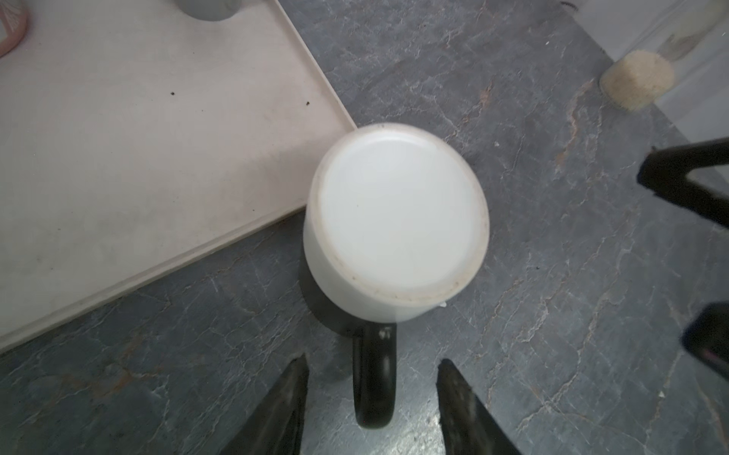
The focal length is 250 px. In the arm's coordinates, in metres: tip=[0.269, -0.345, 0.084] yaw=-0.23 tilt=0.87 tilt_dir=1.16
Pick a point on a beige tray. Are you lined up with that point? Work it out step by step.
Beige tray: at (142, 174)
Where the gripper would land if lowered straight down: (345, 356)
Gap right in the image ≈ -0.141 m
Gap up in the image ≈ 0.108 m
Image right, in the arm's axes = (cos(yaw), sin(yaw)) = (cos(-0.23), sin(-0.23)) = (0.974, -0.228)
Image up, in the arm's axes = (-sin(yaw), cos(yaw)) = (0.228, 0.974)
Move = gap right · image right + gap up · image up = -0.141 · (0.974, -0.228) + 0.108 · (0.228, 0.974) = (-0.113, 0.137) m
Goal = tip + move = (0.269, -0.345) + (-0.113, 0.137) = (0.156, -0.208) m
Distance to move = √((-0.113)² + 0.137²) = 0.178 m
Lined up (within 0.02 m)? 0.178 ≥ 0.02, so no
